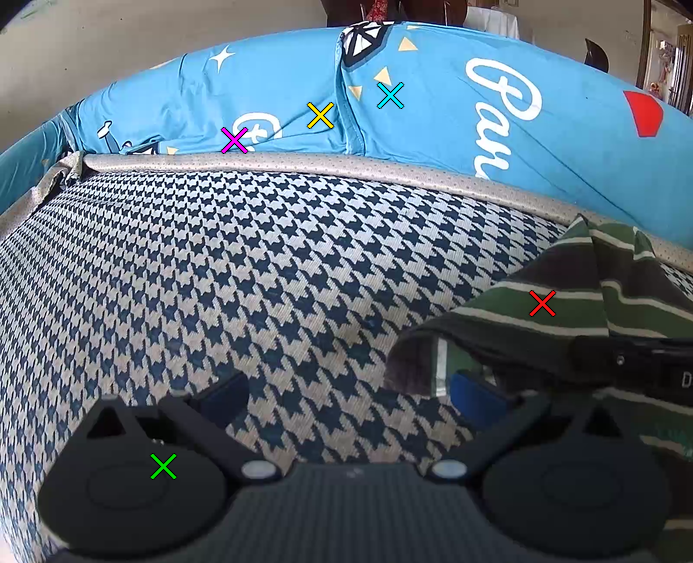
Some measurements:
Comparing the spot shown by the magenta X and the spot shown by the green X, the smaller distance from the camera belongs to the spot shown by the green X.
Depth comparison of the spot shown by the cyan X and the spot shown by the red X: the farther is the spot shown by the cyan X.
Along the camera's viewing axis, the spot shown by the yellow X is 33.0cm out.
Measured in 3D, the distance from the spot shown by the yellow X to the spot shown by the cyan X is 8.5cm.
